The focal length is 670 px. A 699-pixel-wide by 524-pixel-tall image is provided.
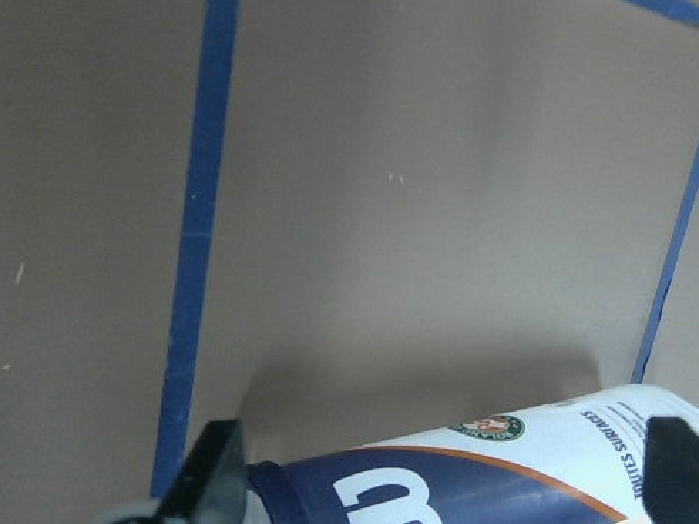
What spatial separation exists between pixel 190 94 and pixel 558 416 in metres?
0.180

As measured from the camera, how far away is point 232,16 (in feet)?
0.668

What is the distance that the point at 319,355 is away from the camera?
0.817ft

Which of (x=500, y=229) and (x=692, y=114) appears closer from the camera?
(x=500, y=229)

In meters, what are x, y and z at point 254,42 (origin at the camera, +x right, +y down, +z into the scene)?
(-0.029, -0.068, 0.208)

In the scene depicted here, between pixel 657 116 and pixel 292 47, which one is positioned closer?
pixel 292 47

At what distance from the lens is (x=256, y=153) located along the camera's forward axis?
218mm

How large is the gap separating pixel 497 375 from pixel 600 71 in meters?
0.138

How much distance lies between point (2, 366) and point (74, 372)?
0.020 meters

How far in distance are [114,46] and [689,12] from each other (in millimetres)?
243

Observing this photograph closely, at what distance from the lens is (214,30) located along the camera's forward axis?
0.663 feet

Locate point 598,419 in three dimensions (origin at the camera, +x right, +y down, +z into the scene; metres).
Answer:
(0.099, 0.063, 0.259)

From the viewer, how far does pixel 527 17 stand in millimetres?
251

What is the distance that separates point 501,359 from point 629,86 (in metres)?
0.132

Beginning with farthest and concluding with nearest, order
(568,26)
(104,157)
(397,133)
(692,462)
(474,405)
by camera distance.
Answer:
(474,405) → (568,26) → (397,133) → (104,157) → (692,462)

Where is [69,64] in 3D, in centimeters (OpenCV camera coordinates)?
(-7.6, -5.4, 18.8)

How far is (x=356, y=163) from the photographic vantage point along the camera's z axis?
0.235 m

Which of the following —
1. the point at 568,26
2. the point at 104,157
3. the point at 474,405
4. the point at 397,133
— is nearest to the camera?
the point at 104,157

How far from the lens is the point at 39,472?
0.699 feet

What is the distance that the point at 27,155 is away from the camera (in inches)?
7.45

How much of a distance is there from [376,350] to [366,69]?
106 millimetres

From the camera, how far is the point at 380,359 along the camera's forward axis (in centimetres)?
26.2

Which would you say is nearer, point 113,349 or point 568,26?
point 113,349
